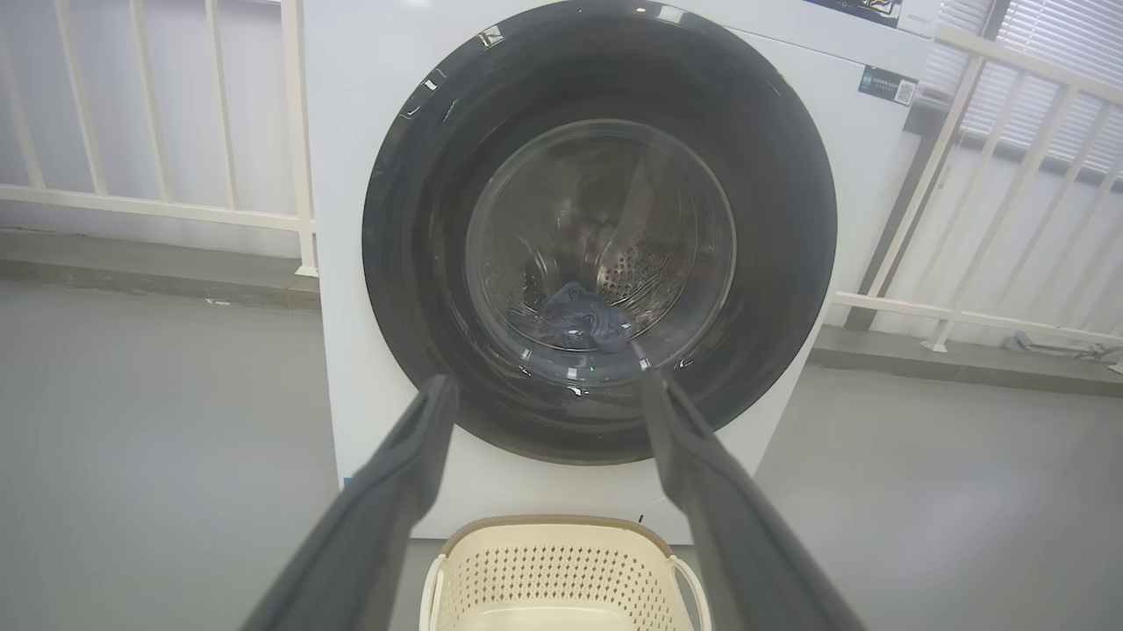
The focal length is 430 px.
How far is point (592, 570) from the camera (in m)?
0.590
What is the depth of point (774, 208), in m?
0.430
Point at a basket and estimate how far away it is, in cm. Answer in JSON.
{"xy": [559, 572], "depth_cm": 58.7}
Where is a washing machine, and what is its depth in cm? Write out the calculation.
Position in the image: (602, 160)
Opposite edges: (321, 271), (840, 271)
Size in the image = 840 - 321 = 519 px
True size ≈ 55.0 cm
Distance from the camera = focal length × true size / size in the image = 430 × 55.0 / 519 = 45.6 cm
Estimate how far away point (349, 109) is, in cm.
38.6
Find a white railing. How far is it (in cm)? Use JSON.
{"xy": [294, 73], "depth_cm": 101.6}
